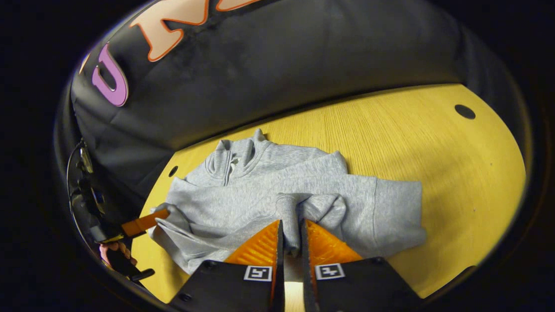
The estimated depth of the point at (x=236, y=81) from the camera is 12.5 inches.
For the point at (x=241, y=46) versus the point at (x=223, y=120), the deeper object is the point at (x=223, y=120).
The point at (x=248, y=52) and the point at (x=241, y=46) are 0.9 inches apart.
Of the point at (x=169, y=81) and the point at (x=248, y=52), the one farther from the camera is the point at (x=169, y=81).
